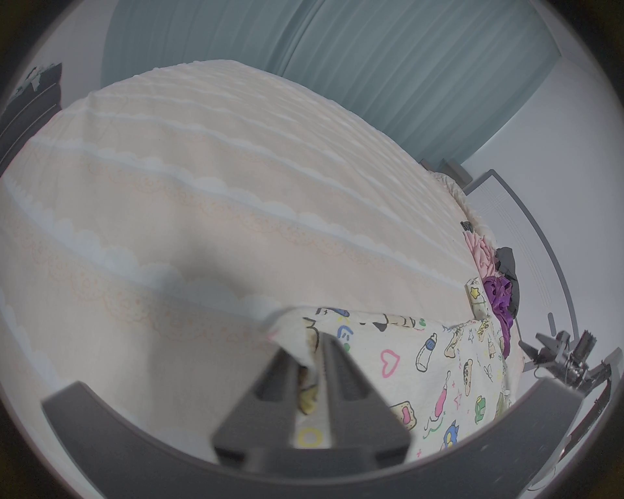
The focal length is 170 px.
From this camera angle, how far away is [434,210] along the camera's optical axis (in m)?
0.412

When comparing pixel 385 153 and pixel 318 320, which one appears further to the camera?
pixel 385 153

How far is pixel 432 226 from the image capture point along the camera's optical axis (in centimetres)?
31.4

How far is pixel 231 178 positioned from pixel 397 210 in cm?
23.9

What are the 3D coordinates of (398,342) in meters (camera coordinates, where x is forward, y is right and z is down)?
(0.112, 0.068, 0.073)

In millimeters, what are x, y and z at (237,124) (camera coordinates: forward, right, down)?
(171, -92, -158)

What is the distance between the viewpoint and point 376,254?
0.159 metres

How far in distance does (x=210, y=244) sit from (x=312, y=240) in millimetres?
71

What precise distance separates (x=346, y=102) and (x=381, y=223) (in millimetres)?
1162

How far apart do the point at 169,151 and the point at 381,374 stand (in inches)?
9.51

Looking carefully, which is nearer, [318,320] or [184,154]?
[318,320]

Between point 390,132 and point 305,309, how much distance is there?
1.436 m

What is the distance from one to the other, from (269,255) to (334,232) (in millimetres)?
65

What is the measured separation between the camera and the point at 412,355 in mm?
113

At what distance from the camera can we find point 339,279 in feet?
0.398

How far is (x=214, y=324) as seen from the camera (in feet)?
0.234

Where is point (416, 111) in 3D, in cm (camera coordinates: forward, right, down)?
(86.8, 75.8, -99.7)

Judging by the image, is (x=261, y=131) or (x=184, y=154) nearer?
(x=184, y=154)

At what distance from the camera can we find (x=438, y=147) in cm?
110.4

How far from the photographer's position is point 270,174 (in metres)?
0.146

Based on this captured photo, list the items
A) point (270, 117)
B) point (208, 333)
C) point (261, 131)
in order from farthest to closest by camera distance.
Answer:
point (270, 117) > point (261, 131) > point (208, 333)

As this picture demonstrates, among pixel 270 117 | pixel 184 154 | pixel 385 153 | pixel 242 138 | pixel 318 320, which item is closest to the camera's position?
pixel 318 320

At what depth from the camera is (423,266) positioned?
200 mm
